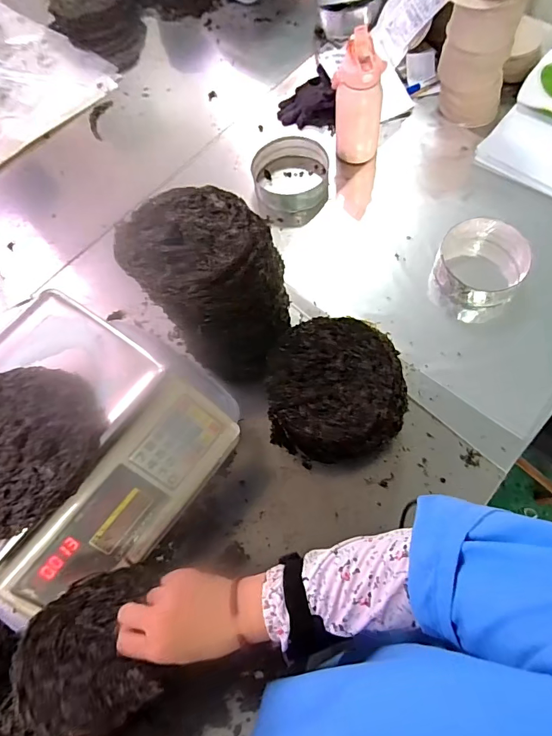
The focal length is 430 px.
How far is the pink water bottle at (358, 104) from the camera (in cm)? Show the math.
Edges: (364, 25), (351, 166)
Real span ≈ 31.7 cm
Apparent span = √((364 − 351)² + (166 − 25)²) = 142 px
Depth = focal length × real span / apparent span = 430 × 31.7 / 142 = 96.0 cm
